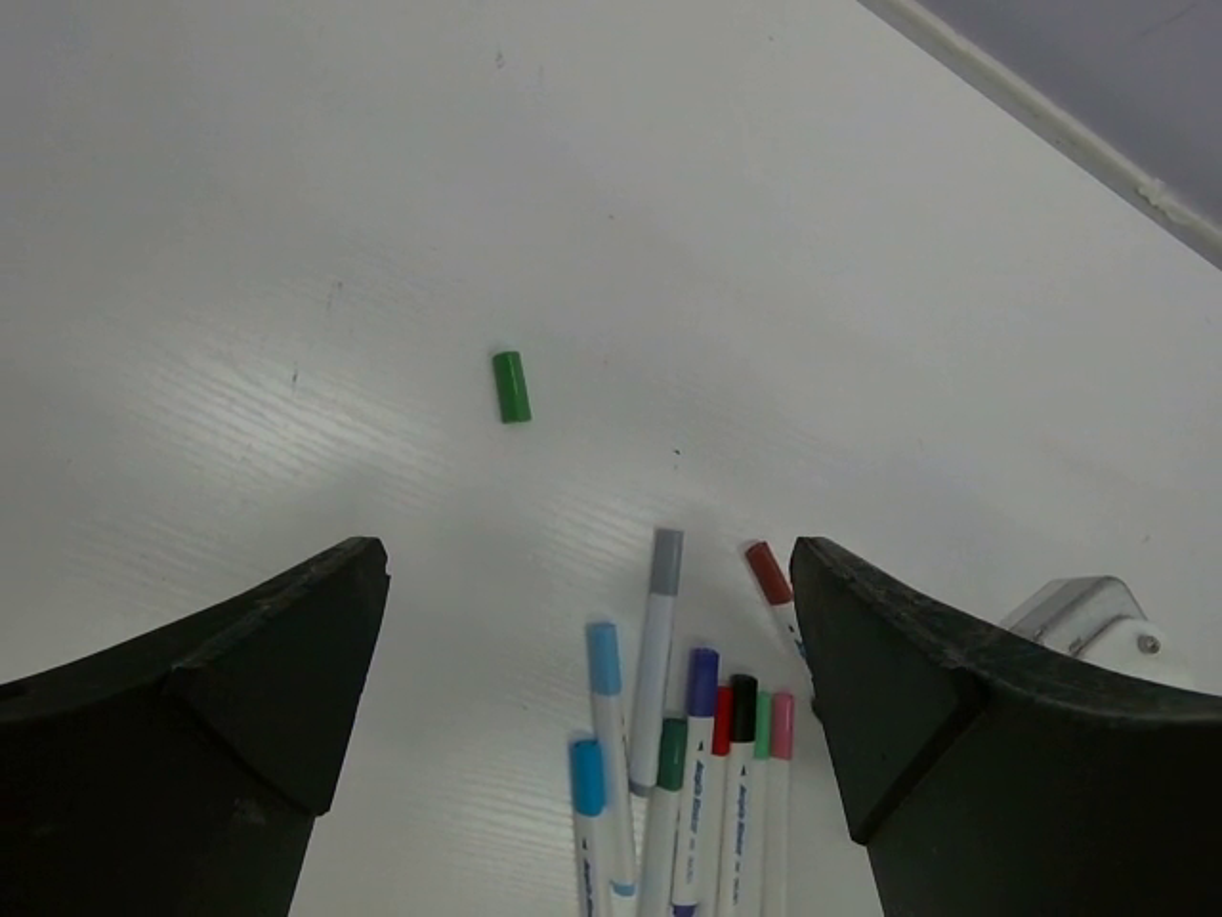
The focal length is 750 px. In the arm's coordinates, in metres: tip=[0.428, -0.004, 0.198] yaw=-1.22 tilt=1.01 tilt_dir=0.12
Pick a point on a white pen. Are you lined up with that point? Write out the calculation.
White pen: pixel (669, 543)
Spot straight below the gripper: (459, 541)
Error right in the picture ≈ 0.095 m
Error up in the picture ≈ -0.002 m
Picture right, in the arm's axes = (cos(yaw), sin(yaw)) = (cos(-1.22), sin(-1.22)) = (0.344, -0.939)
Picture up, in the arm's axes = (-sin(yaw), cos(yaw)) = (0.939, 0.344)
Move = error right × picture right + error up × picture up = 0.095 × (0.344, -0.939) + (-0.002) × (0.939, 0.344) = (0.031, -0.090) m
Target = tip + move = (0.428, -0.004) + (0.031, -0.090) = (0.459, -0.094) m
Distance to move = √(0.031² + (-0.090)²) = 0.095 m
Lined up (within 0.02 m)? 0.095 ≥ 0.02, so no
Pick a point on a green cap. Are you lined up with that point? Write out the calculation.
Green cap: pixel (676, 726)
Spot straight below the gripper: (459, 541)
Error right in the picture ≈ 0.100 m
Error up in the picture ≈ -0.085 m
Picture right, in the arm's axes = (cos(yaw), sin(yaw)) = (cos(-1.22), sin(-1.22)) = (0.344, -0.939)
Picture up, in the arm's axes = (-sin(yaw), cos(yaw)) = (0.939, 0.344)
Move = error right × picture right + error up × picture up = 0.100 × (0.344, -0.939) + (-0.085) × (0.939, 0.344) = (-0.045, -0.123) m
Target = tip + move = (0.428, -0.004) + (-0.045, -0.123) = (0.383, -0.127) m
Distance to move = √((-0.045)² + (-0.123)²) = 0.131 m
Lined up (within 0.02 m)? 0.131 ≥ 0.02, so no
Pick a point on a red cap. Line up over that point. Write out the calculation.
Red cap: pixel (760, 562)
Spot straight below the gripper: (459, 541)
Error right in the picture ≈ 0.144 m
Error up in the picture ≈ -0.011 m
Picture right, in the arm's axes = (cos(yaw), sin(yaw)) = (cos(-1.22), sin(-1.22)) = (0.344, -0.939)
Picture up, in the arm's axes = (-sin(yaw), cos(yaw)) = (0.939, 0.344)
Move = error right × picture right + error up × picture up = 0.144 × (0.344, -0.939) + (-0.011) × (0.939, 0.344) = (0.039, -0.139) m
Target = tip + move = (0.428, -0.004) + (0.039, -0.139) = (0.467, -0.143) m
Distance to move = √(0.039² + (-0.139)²) = 0.144 m
Lined up before the move (within 0.02 m)? 0.144 ≥ 0.02, so no
